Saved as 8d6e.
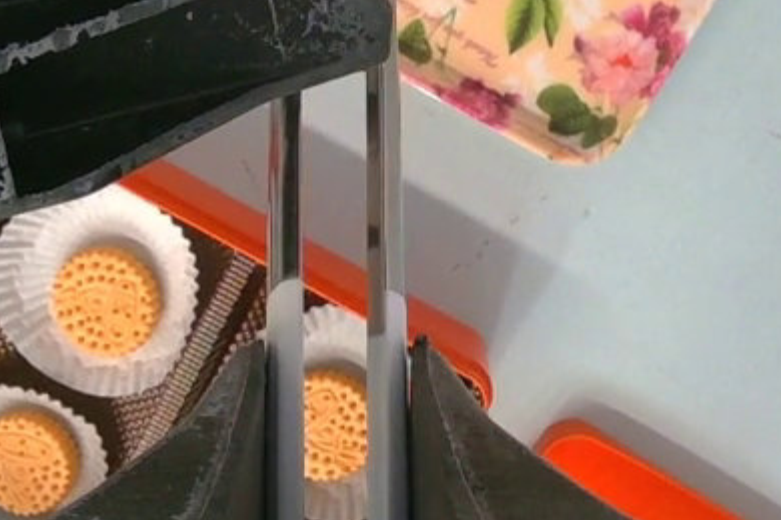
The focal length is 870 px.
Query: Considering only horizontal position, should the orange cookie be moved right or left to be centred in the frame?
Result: right
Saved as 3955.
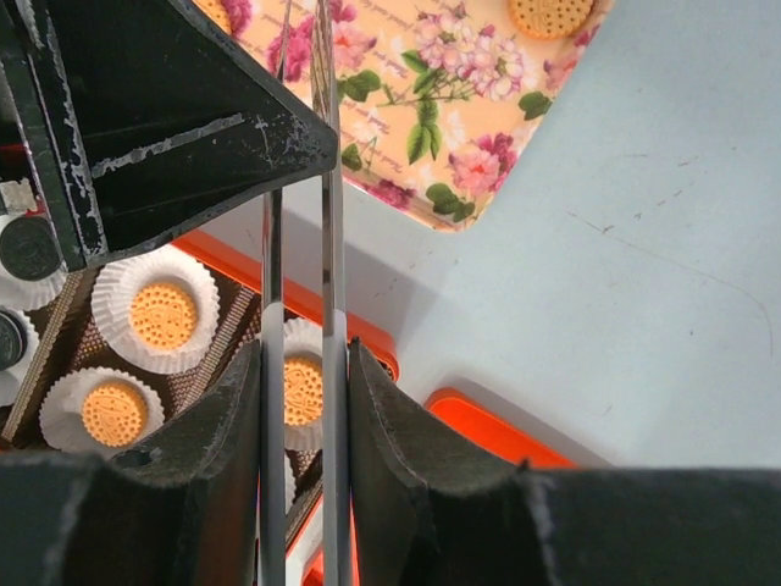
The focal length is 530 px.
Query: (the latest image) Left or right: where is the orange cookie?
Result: left
